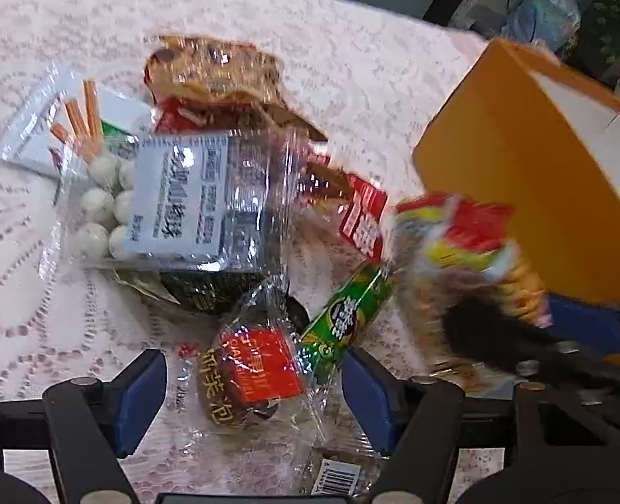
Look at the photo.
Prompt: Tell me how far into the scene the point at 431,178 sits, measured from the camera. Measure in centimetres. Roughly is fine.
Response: 34 cm

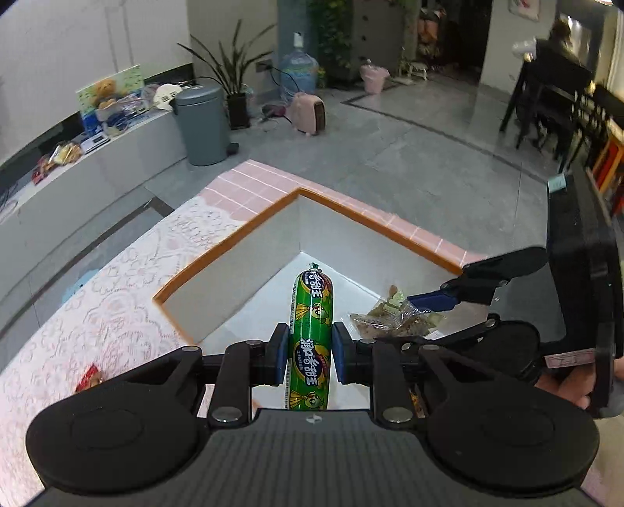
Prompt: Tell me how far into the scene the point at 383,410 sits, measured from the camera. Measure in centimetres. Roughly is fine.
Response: 6 cm

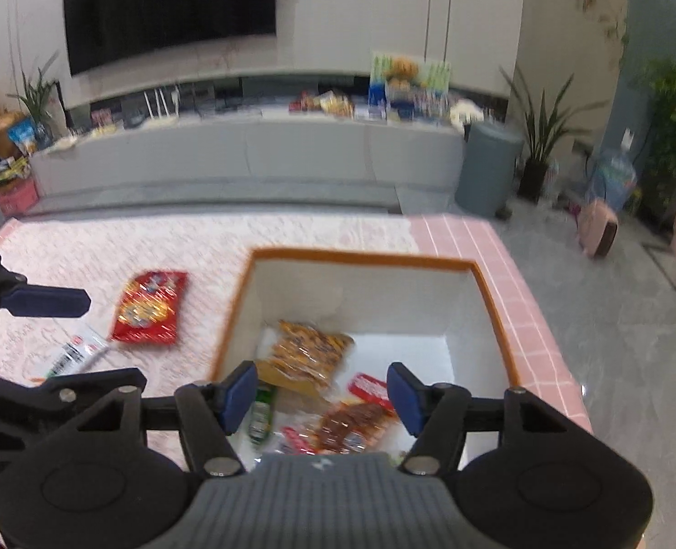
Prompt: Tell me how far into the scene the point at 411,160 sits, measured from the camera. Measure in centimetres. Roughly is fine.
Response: 148 cm

